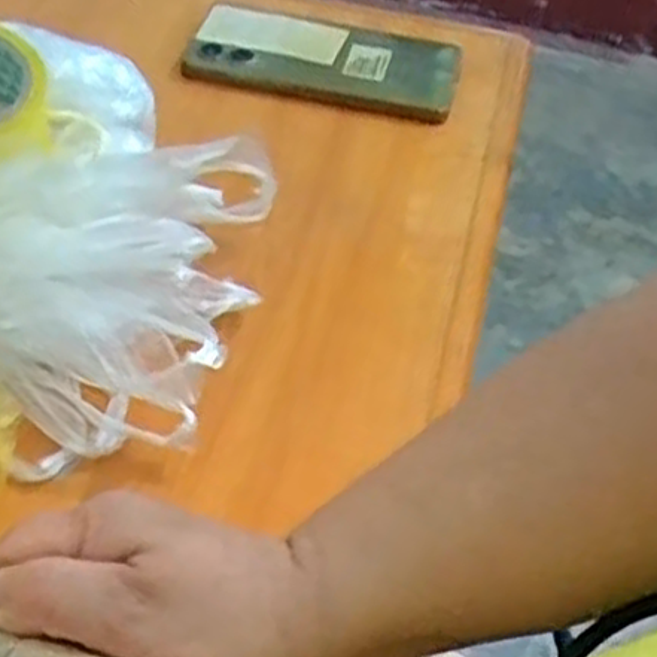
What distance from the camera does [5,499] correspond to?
40.0 cm

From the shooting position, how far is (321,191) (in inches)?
21.90

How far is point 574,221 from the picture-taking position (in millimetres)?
1770

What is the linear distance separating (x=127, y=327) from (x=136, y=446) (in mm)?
51

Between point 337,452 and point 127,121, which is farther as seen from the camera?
point 127,121

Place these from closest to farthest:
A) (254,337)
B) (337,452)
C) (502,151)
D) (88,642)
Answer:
(88,642) → (337,452) → (254,337) → (502,151)

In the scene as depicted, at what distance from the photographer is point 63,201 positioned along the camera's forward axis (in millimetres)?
462

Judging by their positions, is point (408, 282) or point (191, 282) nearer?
point (191, 282)

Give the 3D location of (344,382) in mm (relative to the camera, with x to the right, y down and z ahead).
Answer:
(8, 25, 481)

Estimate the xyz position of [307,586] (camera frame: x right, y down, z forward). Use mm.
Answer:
(-6, 79, 308)

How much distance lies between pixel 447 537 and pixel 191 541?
79 mm

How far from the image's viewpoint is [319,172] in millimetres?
565

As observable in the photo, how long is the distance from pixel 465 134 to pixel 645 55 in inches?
70.51

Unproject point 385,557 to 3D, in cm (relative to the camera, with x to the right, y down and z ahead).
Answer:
(1.7, 7.0, 30.9)

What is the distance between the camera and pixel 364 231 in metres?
0.546

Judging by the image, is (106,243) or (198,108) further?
(198,108)

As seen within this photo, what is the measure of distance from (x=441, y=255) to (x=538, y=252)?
3.987 ft

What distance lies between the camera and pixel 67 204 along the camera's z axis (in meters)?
0.463

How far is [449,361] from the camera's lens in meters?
0.493

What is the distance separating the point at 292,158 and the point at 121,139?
9.4 centimetres

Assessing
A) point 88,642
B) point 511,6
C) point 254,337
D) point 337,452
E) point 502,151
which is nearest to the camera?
point 88,642

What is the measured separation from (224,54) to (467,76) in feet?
0.497

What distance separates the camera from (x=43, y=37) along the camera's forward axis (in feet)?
1.813
